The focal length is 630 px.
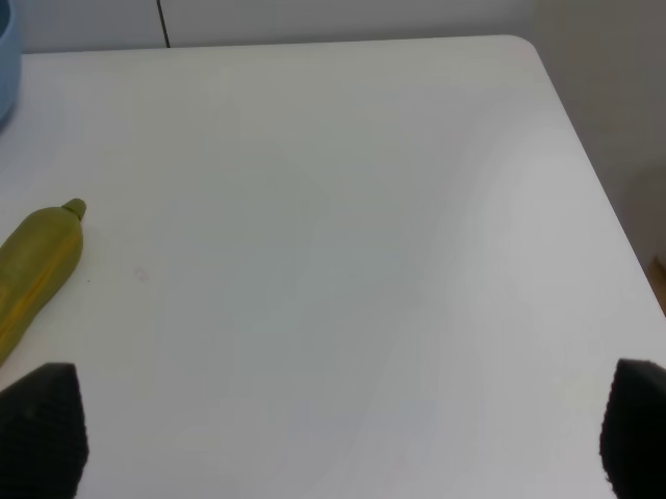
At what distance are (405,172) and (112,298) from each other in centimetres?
26.9

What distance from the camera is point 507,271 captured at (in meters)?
0.496

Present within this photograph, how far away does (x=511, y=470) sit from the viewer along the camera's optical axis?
1.295 feet

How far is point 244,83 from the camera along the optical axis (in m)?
0.652

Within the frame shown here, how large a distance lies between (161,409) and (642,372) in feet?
1.176

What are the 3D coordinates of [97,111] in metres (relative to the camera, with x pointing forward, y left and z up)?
(0.617, 0.230, 0.134)

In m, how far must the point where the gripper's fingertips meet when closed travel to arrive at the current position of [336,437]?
0.300

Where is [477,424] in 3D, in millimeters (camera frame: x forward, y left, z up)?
(414, -92, -113)

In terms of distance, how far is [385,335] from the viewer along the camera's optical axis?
0.457 m

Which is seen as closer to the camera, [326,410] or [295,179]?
[326,410]

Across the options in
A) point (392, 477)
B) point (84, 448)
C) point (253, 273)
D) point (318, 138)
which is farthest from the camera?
point (318, 138)

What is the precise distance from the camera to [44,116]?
61.0cm

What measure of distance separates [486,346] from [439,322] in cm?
3.7

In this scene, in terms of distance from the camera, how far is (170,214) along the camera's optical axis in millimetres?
531

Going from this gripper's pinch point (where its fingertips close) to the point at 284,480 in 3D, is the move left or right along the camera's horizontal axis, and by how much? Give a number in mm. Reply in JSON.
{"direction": "left", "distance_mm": 33}

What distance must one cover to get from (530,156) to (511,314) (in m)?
0.184

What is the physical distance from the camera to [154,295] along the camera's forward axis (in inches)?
18.76

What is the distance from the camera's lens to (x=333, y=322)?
463 mm

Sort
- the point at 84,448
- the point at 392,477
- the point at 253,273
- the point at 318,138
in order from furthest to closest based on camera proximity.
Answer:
the point at 318,138, the point at 253,273, the point at 392,477, the point at 84,448

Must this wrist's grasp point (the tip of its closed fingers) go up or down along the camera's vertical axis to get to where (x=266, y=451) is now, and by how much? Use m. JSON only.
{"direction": "down", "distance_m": 0.097}

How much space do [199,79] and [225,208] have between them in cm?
18.9

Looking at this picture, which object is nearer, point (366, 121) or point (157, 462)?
point (157, 462)

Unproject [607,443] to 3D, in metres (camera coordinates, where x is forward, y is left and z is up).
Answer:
(0.122, -0.052, -0.037)

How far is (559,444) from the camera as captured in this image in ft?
1.332

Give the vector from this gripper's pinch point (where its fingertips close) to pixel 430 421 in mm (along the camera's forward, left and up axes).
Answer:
(294, -59, -82)

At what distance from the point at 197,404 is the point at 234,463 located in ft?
0.158

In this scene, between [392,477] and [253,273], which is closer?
[392,477]
